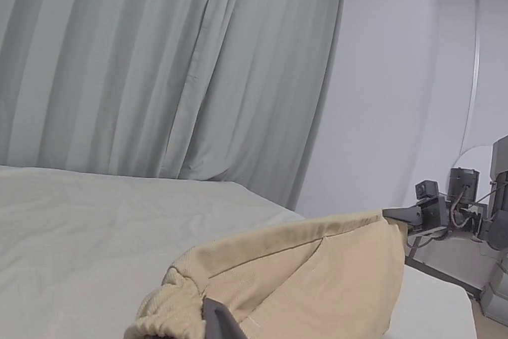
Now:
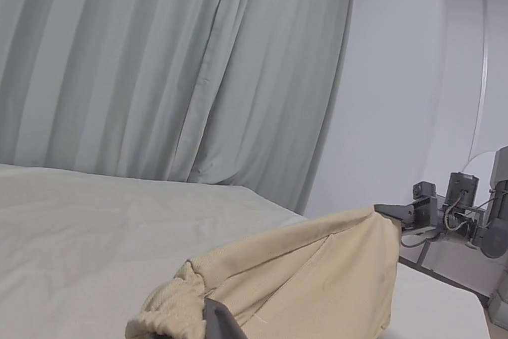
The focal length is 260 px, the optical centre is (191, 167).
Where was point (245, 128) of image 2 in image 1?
[235, 124]
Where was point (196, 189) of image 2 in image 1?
[187, 186]
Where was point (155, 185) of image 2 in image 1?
[146, 182]
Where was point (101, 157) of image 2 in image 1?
[92, 156]
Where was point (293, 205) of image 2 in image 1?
[284, 201]
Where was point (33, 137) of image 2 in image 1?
[26, 137]
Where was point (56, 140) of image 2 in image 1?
[48, 140]
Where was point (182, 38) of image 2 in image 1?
[171, 37]
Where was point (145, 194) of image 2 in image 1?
[135, 192]
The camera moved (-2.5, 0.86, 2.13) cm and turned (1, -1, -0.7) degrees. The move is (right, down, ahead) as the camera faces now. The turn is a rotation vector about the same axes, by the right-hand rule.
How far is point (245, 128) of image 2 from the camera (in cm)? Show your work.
Match in image 1: (235, 124)
Lens distortion: small
With the camera's turn undone = (235, 124) rotated by (-1, 1, 0.7) degrees = (240, 129)
Disparity in x = 240 - 245 = -5 px, too small to triangulate
Depth by eye ≈ 158.2 cm
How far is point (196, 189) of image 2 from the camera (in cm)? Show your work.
Match in image 1: (187, 186)
Lens distortion: small
With the camera's turn undone = (187, 186) rotated by (-1, 1, 0.7) degrees = (191, 191)
Disparity in x = 191 - 196 = -5 px, too small to triangulate
Depth by eye ≈ 132.8 cm
